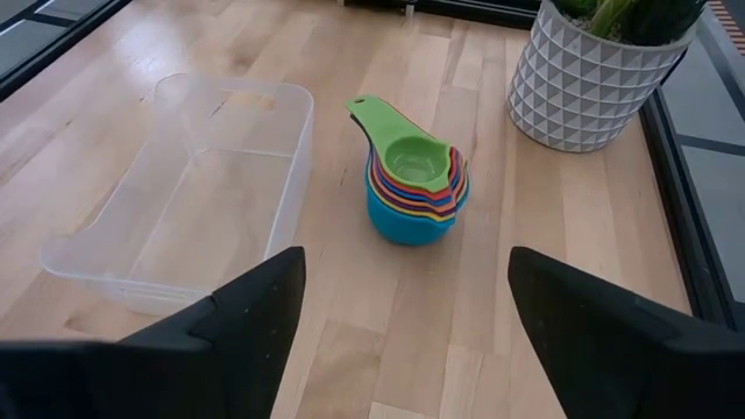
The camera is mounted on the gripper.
Prompt: If the column index for the potted plant were accidentally copied from the cups, would it be too small or too large, with columns numbered left to right? Format: JSON
Response: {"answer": "too small"}

Prompt: Suppose you trimmed away the right half of the picture. Would most of the potted plant remain? Format: JSON
Response: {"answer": "no"}

Prompt: Trimming the picture strip by strip from its top, does the potted plant survive longer than the cups? Format: JSON
Response: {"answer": "no"}

Prompt: With y growing downward, would a filter keeping objects whose y is smaller than the y of the cups keep the potted plant? Format: JSON
Response: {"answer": "yes"}

